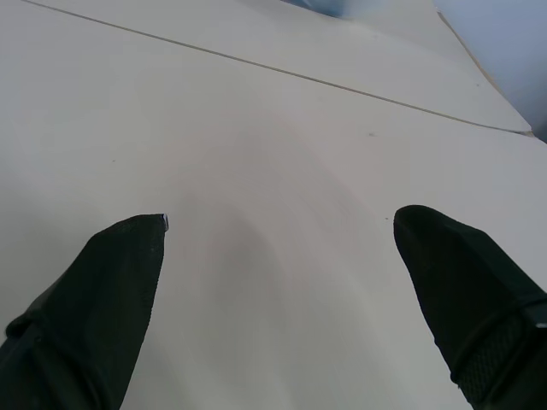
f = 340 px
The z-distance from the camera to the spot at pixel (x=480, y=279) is 6.5 cm.
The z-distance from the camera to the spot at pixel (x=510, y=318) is 5.9 cm.
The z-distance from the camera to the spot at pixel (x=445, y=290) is 7.5 cm.
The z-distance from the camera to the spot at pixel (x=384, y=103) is 27.7 cm.
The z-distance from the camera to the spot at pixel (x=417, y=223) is 8.9 cm.
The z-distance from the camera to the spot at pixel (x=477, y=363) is 6.6 cm.
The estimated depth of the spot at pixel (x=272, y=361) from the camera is 12.6 cm.
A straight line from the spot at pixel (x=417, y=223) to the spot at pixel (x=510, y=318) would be 3.3 cm long.
